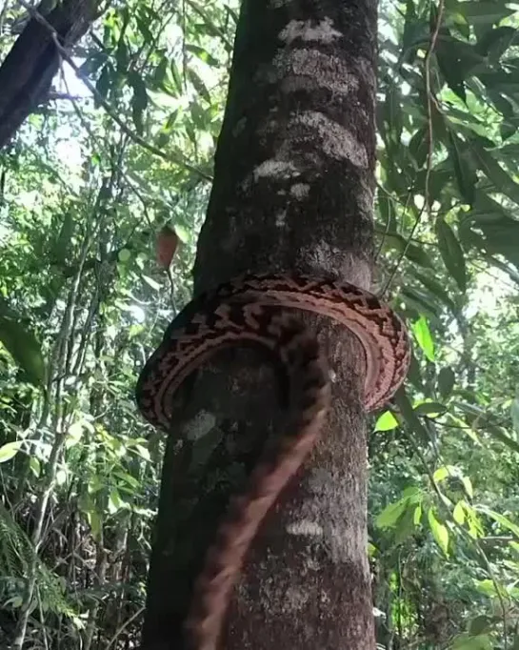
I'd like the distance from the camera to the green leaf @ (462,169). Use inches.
Approximately 84.4 in
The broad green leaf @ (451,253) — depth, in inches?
Approximately 87.9 in
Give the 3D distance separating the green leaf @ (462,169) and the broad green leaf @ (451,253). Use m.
Approximately 0.162 m
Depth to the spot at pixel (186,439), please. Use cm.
Approximately 144.2 cm
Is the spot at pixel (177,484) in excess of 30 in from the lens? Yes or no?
Yes
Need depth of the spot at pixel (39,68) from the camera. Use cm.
Approximately 264.6 cm
